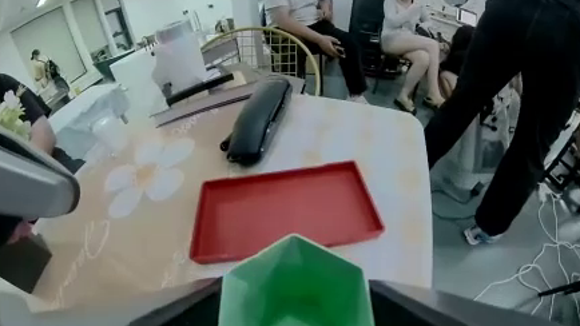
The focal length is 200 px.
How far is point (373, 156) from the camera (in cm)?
27.8
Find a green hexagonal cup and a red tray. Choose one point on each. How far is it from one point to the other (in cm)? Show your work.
Green hexagonal cup: at (296, 325), depth ≈ 13.1 cm
Red tray: at (322, 205), depth ≈ 22.5 cm
Offset across the image ≈ 8.4 cm
Depth offset = 22.5 - 13.1 = 9.4 cm
Distance = √(offset across the image² + depth offset²) = √(8.4² + 9.4²) = 12.6 cm
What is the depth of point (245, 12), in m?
1.76
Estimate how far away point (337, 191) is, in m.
0.24
